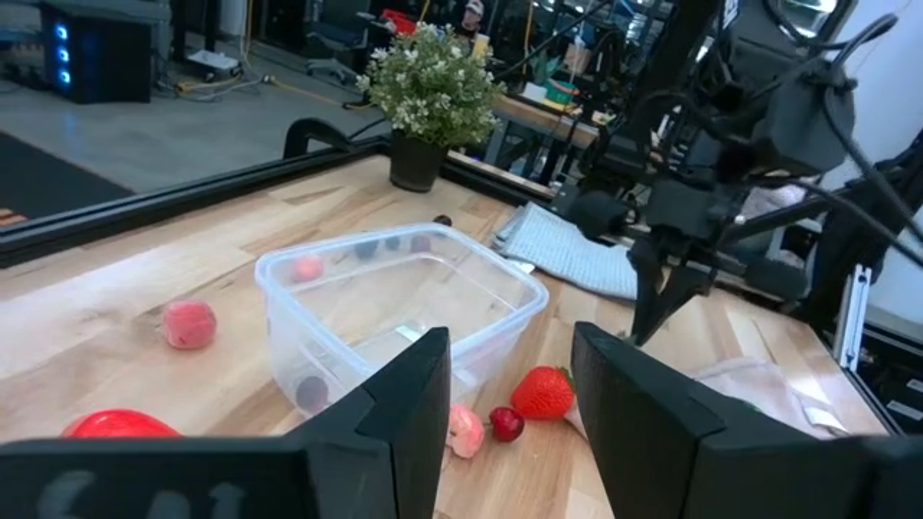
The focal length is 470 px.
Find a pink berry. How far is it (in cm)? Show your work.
Pixel: (191, 323)
Edge pixels: (188, 300), (188, 348)
Size in the image = 348 - 300 = 48 px
Physical size ≈ 3.0 cm
Distance from the camera = focal length * physical size / size in the image = 470 * 3.0 / 48 = 29.4 cm
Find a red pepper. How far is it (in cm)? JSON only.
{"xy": [113, 423], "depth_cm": 19.1}
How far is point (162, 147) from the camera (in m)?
2.529
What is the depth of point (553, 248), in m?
0.609
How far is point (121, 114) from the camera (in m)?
2.752
